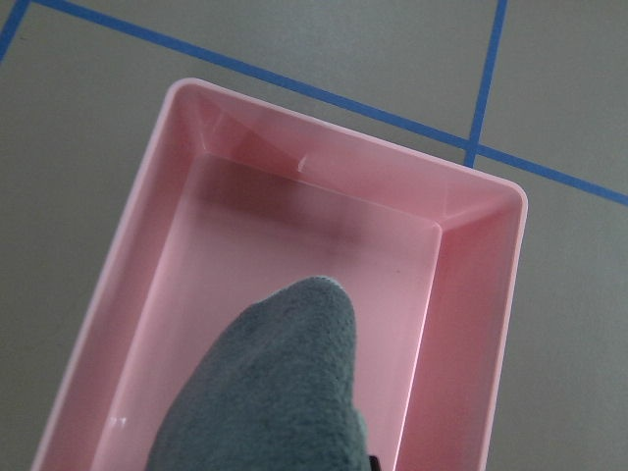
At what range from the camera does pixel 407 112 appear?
42.0cm

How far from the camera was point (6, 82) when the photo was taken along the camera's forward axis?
356 mm

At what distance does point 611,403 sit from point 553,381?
0.063 m

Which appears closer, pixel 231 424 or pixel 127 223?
pixel 231 424

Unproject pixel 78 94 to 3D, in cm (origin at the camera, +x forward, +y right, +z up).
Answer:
(36.5, -19.0, 11.2)

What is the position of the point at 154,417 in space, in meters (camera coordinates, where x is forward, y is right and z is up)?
(0.335, -0.119, -0.136)

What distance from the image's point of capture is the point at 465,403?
0.303m

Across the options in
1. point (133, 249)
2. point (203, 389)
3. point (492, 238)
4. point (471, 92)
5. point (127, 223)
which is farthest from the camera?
point (471, 92)

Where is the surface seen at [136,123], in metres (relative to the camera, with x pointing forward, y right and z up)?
(0.370, -0.145, 0.091)

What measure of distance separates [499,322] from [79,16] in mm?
403

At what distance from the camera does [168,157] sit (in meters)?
0.297

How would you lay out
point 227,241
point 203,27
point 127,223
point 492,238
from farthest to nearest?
point 203,27
point 227,241
point 492,238
point 127,223

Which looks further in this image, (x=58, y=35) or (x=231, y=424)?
(x=58, y=35)

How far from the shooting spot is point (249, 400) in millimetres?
156

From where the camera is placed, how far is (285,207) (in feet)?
1.247

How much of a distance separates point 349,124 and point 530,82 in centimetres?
19.5

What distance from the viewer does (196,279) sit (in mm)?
357

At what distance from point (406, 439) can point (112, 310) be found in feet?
0.805

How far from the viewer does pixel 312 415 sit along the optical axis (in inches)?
5.48

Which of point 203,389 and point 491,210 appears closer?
point 203,389

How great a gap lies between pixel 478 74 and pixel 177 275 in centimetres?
33.7

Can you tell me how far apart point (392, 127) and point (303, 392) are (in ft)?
1.033

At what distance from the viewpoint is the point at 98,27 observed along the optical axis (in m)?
0.377
